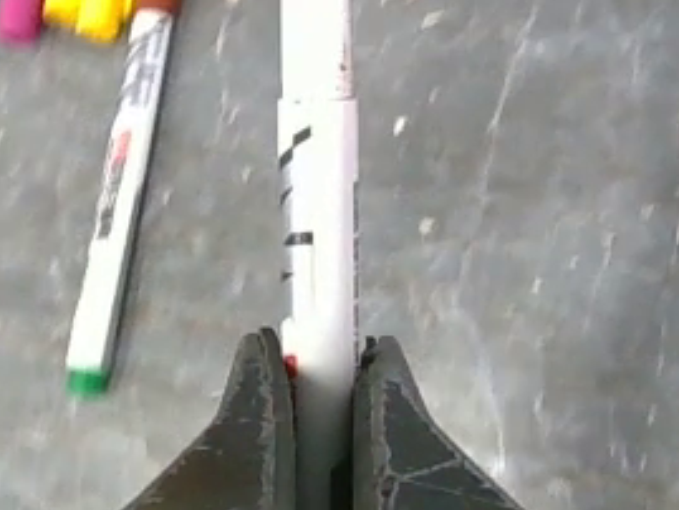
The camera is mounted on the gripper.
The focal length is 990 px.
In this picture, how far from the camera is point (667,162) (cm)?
Depth: 21.5 cm.
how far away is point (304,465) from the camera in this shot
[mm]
It's roughly 95 mm from the lens.
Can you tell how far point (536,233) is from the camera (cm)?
It's roughly 22.2 cm from the lens.
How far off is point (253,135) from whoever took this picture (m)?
I'd estimate 0.250 m.
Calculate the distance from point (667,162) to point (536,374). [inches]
It comes to 2.1 in.
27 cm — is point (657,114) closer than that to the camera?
Yes.
